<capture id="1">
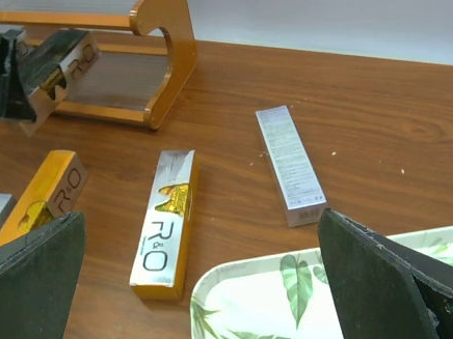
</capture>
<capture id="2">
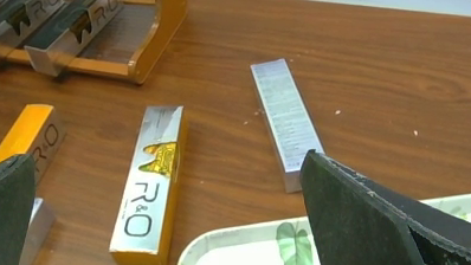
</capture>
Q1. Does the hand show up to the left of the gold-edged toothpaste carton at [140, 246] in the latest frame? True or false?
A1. False.

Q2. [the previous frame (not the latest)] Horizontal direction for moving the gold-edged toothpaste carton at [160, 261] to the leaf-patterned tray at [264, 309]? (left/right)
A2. right

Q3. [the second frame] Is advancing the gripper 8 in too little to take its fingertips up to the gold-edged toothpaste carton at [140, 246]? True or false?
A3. False.

